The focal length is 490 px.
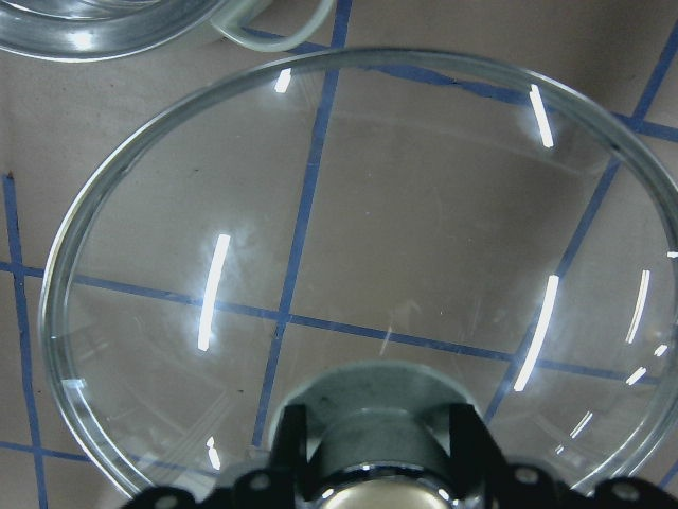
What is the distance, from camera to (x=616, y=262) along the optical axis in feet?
1.256

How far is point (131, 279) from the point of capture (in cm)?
41.3

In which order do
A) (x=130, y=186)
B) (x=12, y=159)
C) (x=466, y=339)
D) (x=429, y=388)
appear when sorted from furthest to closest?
(x=466, y=339) → (x=12, y=159) → (x=130, y=186) → (x=429, y=388)

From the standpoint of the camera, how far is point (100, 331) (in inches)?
14.93

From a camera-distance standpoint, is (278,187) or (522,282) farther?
(522,282)

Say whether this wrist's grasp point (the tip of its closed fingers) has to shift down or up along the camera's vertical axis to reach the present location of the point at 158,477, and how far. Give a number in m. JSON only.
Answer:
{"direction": "down", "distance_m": 0.042}

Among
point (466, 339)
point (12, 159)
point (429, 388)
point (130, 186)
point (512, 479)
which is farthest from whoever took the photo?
point (466, 339)

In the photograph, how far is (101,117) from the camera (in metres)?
0.379

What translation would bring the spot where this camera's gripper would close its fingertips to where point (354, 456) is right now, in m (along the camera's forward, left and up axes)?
(-0.031, 0.008, 0.006)

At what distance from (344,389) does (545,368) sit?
0.349 m

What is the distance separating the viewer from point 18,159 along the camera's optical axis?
394 mm

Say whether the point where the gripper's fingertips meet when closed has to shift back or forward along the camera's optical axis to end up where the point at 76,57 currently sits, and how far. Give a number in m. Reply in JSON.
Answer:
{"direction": "forward", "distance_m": 0.076}

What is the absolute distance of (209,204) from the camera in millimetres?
395

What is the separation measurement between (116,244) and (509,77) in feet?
1.107

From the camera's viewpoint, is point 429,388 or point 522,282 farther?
point 522,282

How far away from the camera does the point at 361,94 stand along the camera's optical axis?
1.215 feet

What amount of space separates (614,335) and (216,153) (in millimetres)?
349

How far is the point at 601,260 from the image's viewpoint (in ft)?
1.287

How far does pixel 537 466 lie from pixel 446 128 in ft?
0.982

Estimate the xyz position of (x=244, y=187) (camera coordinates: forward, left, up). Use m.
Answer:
(0.393, 0.081, 0.051)

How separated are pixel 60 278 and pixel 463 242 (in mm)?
318

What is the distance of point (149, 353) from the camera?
1.325 ft

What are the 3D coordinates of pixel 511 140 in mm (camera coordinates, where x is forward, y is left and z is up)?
(377, -128, 85)

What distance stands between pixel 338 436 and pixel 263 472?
0.030m

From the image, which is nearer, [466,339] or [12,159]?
[12,159]

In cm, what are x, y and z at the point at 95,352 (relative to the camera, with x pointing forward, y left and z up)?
(37.5, 19.1, -7.8)

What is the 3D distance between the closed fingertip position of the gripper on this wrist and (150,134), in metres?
0.123
